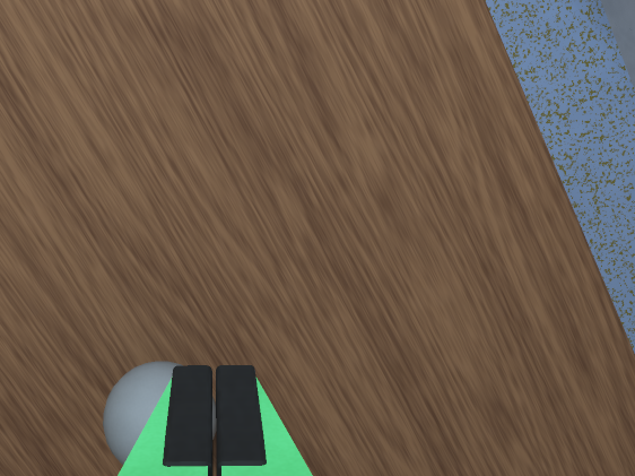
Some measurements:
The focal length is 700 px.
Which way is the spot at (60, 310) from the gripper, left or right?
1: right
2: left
2
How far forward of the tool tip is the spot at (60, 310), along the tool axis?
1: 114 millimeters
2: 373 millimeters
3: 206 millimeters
1
